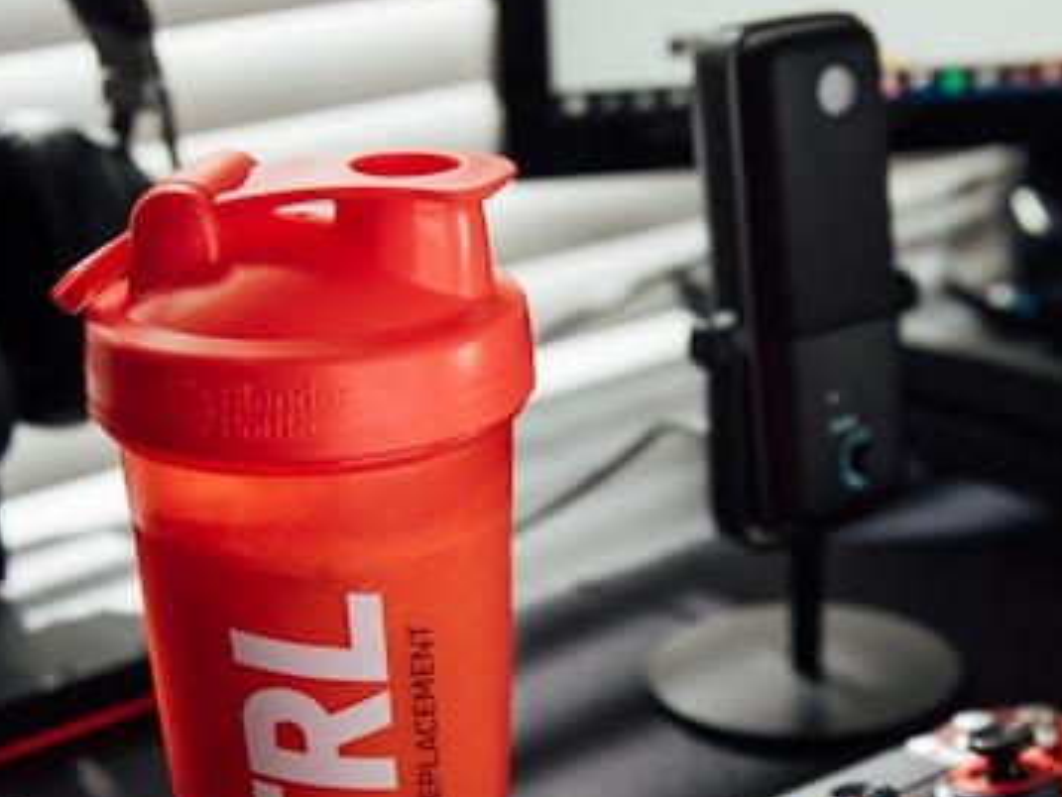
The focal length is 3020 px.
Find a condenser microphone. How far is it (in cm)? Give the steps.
Location: (798, 385)
Opposite edges: (792, 22), (804, 736)
Size in pixels = √((804 − 792)² + (736 − 22)²) = 714 px
True size ≈ 19.4 cm
Depth = focal length × true size / size in pixels = 3020 × 19.4 / 714 = 82.1 cm
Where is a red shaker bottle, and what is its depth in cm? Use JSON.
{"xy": [331, 599], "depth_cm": 61.8}
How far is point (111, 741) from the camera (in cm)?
86.3
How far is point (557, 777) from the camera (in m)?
0.848
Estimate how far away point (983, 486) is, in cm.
104.3
